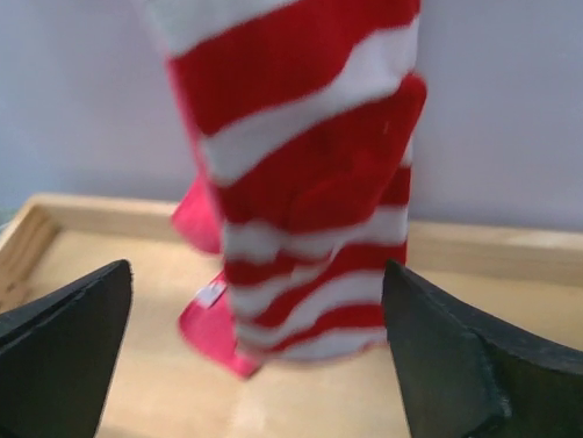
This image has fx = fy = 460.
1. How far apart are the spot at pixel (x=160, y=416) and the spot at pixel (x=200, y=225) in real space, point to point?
roughly 15.8 cm
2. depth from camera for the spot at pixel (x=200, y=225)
roughly 39.0 cm
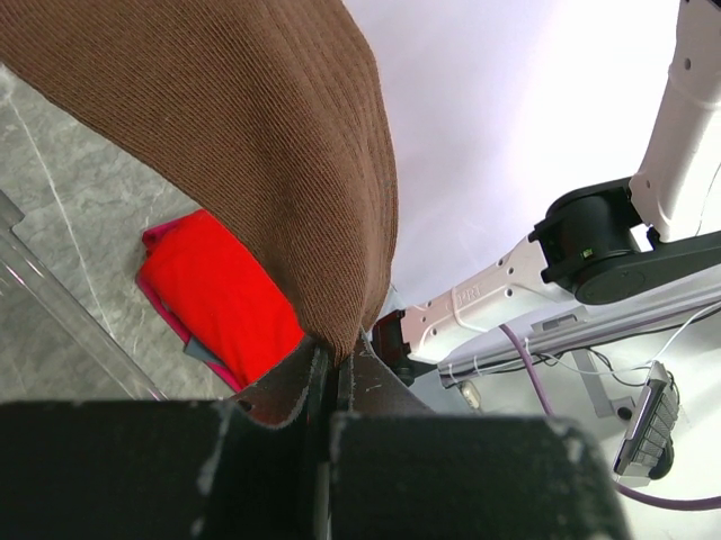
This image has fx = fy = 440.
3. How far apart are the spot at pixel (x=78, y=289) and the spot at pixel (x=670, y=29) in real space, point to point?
roughly 75.8 cm
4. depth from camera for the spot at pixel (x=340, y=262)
roughly 11.7 cm
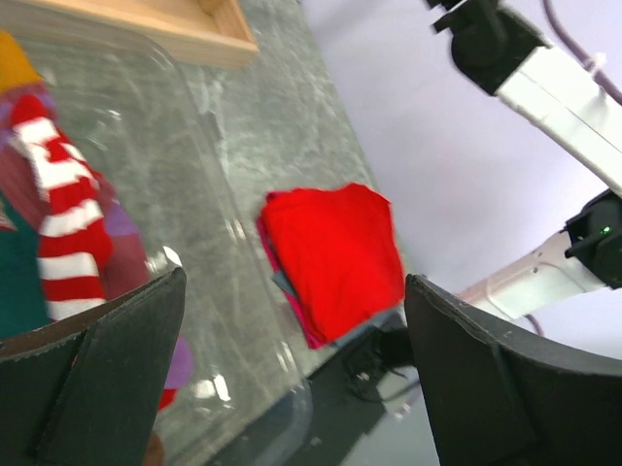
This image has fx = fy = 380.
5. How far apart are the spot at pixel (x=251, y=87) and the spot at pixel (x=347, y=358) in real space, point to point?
roughly 46.0 cm
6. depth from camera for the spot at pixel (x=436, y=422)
roughly 11.1 cm
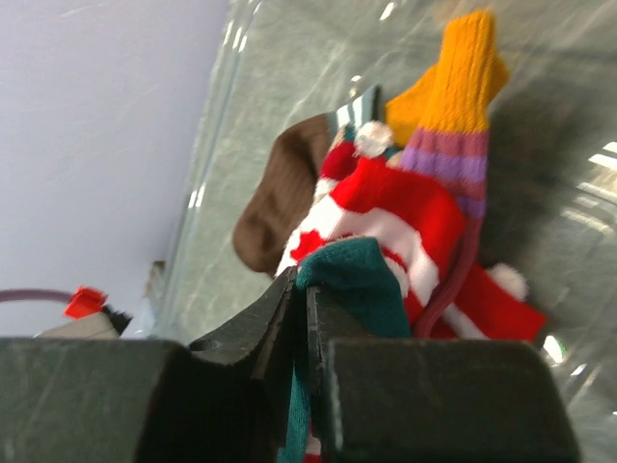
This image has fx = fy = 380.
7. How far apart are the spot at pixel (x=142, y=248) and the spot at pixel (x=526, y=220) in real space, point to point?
roughly 61.0 cm
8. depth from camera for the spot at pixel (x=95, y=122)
roughly 52.5 cm
